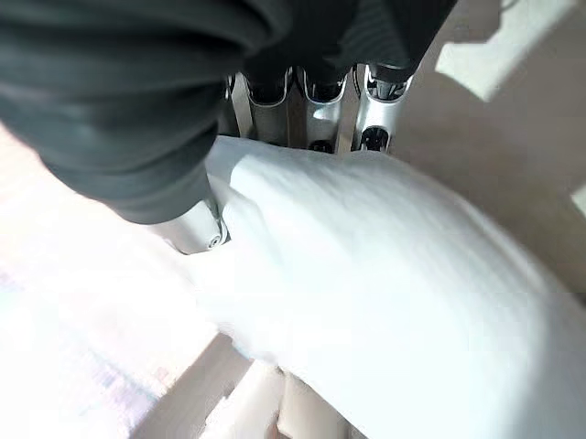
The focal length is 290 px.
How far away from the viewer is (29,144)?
5.2 centimetres

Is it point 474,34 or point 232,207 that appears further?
point 474,34

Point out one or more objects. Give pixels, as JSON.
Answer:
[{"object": "white cloth", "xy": [385, 266]}]

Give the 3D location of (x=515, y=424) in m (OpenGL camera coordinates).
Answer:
(0.059, -0.048, -0.071)

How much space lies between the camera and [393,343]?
0.080 metres

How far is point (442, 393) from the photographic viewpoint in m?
0.077

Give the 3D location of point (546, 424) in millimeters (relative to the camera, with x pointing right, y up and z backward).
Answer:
(66, -48, -70)

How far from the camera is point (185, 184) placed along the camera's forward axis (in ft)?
0.225

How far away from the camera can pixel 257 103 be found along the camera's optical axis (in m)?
0.103

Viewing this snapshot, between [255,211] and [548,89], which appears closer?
[255,211]

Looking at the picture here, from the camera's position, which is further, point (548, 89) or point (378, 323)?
point (548, 89)

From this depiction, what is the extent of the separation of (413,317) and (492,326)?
0.067 ft

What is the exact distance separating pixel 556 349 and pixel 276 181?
0.088m

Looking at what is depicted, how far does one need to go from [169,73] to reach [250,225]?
1.69 inches

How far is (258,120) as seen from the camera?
11.0 centimetres

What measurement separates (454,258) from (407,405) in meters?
0.043

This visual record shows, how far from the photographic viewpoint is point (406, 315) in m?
0.081

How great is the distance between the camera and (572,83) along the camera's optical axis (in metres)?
0.157
